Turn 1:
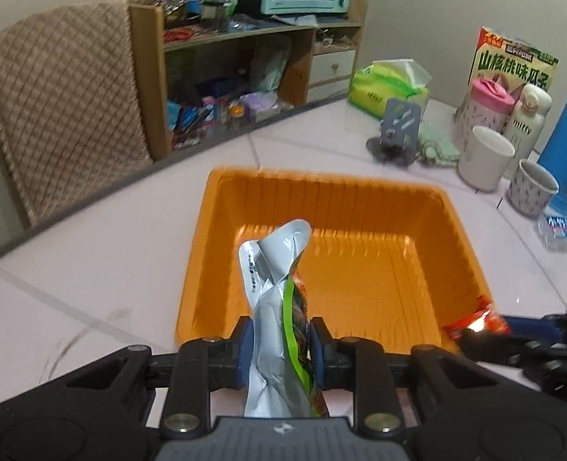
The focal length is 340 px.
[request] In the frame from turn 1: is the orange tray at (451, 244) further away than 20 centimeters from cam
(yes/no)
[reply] Yes.
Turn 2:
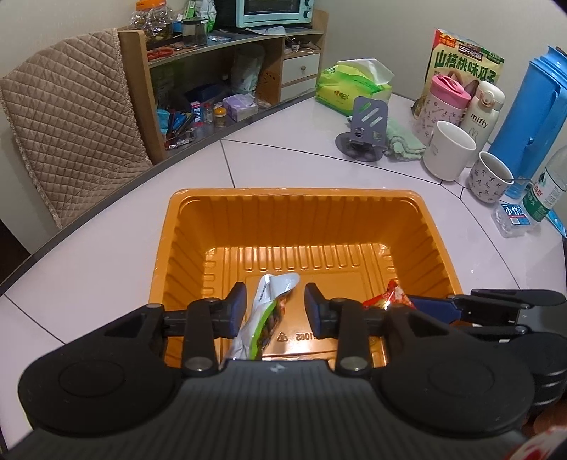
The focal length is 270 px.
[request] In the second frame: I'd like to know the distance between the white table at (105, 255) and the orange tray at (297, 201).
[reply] 23.6 centimeters.
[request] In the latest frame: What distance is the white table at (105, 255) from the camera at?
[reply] 27.1 centimeters.
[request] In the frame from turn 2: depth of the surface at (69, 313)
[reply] 21.7 centimeters.
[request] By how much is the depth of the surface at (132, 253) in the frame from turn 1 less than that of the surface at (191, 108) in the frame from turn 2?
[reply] 57.1 centimeters.
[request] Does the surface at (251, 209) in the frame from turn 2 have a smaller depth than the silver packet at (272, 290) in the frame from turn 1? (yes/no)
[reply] No.
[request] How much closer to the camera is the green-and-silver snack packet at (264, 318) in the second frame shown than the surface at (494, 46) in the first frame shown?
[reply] 30.4 centimeters.
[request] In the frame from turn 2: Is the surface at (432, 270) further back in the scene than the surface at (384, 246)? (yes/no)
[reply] No.
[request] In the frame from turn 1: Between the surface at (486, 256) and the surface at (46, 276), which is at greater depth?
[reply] The surface at (486, 256).
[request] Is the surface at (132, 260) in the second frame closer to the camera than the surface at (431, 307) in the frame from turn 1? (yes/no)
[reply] Yes.
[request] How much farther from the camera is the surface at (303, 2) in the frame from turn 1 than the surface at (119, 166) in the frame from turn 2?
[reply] 21.1 centimeters.
